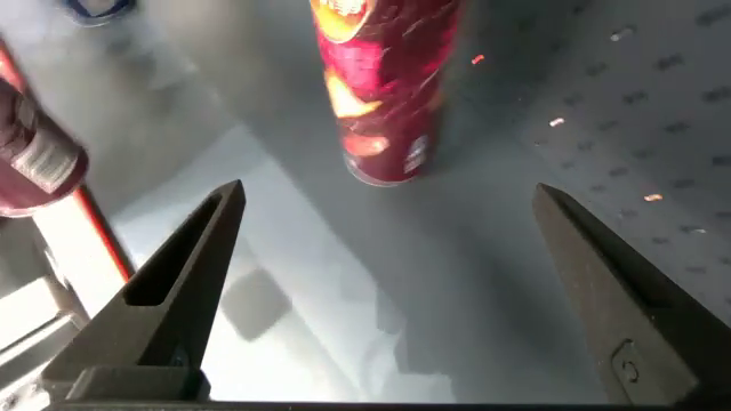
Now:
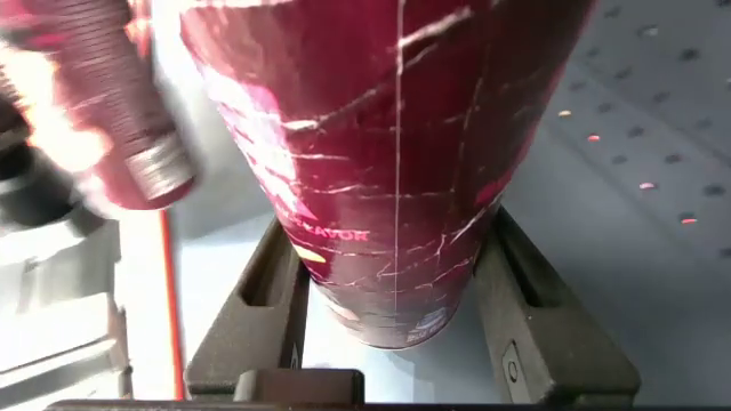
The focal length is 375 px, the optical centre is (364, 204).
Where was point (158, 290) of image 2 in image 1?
[103, 258]
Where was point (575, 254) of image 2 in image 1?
hidden
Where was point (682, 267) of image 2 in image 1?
[497, 142]
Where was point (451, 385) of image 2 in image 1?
[353, 262]
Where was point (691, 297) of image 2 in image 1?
[502, 162]
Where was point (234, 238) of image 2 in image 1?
[156, 198]
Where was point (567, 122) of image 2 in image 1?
hidden
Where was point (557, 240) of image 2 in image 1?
hidden
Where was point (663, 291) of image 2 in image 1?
[485, 162]
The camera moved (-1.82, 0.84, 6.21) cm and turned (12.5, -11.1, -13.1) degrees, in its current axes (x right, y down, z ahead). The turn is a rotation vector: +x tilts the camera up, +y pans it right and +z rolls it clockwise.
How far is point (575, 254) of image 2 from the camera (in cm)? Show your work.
In image 1: hidden, so can't triangulate
Depth by eye ~ 22.7 cm
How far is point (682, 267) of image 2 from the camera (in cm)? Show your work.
In image 1: (497, 142)
Lens distortion: small
Without the rotation = (497, 142) rotated by (-12.5, 11.1, 13.1) degrees = (587, 265)
Shift in x = 587 - 682 = -95 px
Pixels from centre = 587 - 364 = 223 px
Depth = (focal length * move right - pixels from centre * move ahead) / shift = (375 * (-1.82) - 223 * 6.21) / (-95) = (-682.5 - 1384.83) / (-95) = -2067.33 / (-95) = 21.8 cm
